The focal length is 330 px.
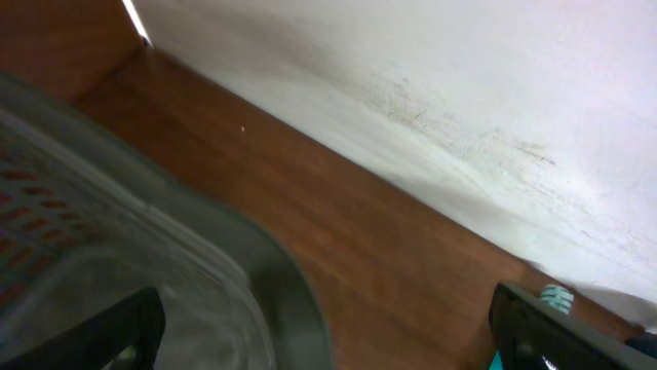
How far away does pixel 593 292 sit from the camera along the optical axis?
0.430m

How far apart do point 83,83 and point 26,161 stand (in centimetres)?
29.8

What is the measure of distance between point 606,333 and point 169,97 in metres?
0.671

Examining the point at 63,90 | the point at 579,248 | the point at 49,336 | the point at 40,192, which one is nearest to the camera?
the point at 40,192

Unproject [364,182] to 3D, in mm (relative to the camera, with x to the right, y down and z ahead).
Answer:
(50, -4, 468)

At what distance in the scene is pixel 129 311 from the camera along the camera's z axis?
0.261ft

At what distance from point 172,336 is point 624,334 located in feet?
1.794

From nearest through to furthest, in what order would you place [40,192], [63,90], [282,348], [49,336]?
1. [282,348]
2. [40,192]
3. [49,336]
4. [63,90]

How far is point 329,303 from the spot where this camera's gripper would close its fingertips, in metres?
0.318

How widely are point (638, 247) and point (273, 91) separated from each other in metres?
0.448

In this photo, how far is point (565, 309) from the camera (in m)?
0.402

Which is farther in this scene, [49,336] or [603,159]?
[49,336]

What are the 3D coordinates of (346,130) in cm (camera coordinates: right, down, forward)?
(2.2, -7.2, 43.3)

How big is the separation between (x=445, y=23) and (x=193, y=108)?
36.3 centimetres

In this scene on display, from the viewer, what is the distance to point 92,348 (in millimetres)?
68

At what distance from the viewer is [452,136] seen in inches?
13.71

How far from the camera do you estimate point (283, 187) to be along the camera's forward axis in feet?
1.473

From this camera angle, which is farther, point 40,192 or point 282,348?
point 40,192

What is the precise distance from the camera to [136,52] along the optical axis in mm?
508

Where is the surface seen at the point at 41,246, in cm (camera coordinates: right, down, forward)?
(-27.2, 5.7, 31.1)

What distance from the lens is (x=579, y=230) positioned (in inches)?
14.15

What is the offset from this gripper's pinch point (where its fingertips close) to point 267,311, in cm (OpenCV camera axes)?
(-2.2, 1.4, 2.9)

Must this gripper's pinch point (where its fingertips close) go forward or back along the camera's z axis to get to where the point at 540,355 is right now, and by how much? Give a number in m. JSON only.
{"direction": "back", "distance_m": 0.019}

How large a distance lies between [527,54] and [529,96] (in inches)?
1.48

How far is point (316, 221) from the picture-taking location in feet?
1.430

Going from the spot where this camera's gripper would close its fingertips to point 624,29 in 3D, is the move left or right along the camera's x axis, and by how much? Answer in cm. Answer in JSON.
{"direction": "right", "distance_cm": 18.4}
